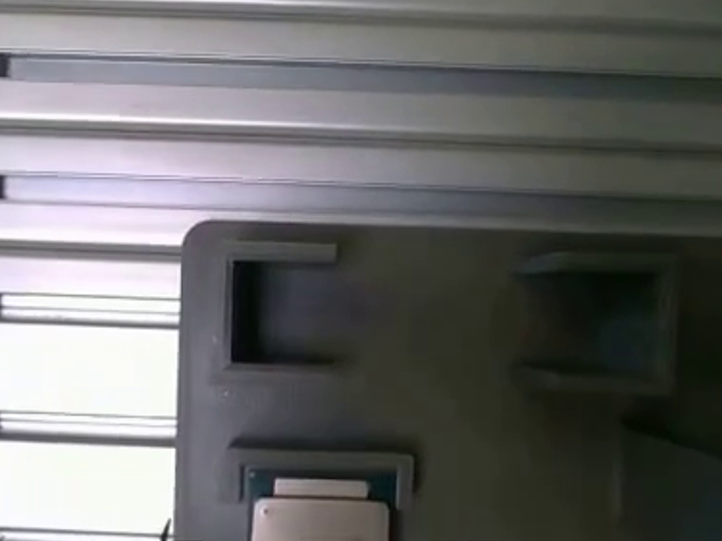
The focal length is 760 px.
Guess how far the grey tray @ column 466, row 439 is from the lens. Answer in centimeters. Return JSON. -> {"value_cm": 24.7}
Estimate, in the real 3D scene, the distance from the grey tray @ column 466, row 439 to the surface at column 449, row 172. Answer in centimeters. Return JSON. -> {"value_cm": 8.8}
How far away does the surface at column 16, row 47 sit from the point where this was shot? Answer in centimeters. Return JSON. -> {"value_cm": 24.6}
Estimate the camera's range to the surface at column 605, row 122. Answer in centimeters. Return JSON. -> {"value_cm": 26.4}
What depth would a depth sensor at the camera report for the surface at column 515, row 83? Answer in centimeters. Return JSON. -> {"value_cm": 26.1}
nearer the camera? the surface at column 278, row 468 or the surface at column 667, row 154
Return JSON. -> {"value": "surface at column 278, row 468"}
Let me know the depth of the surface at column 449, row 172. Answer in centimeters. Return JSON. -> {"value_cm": 25.8}
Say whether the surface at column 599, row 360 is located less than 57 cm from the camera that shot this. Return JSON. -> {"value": true}
